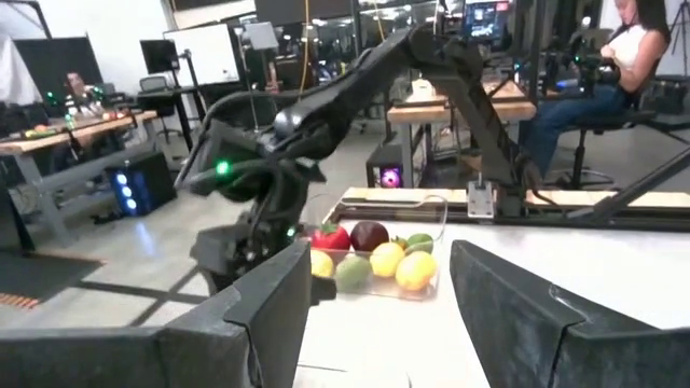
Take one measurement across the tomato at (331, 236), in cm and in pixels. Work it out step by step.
Physical size ≈ 6.3 cm
Edges: (313, 235), (348, 237)
Size in the image = √((348 − 313)² + (237 − 235)²) = 35 px
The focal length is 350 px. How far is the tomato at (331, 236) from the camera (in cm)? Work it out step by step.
Depth = focal length × physical size / size in the image = 350 × 6.3 / 35 = 63.0 cm
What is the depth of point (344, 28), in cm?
428.5
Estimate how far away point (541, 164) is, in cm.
213.7
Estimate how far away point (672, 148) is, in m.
3.172
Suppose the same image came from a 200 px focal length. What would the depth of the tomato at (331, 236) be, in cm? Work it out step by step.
Depth = focal length × physical size / size in the image = 200 × 6.3 / 35 = 36.0 cm
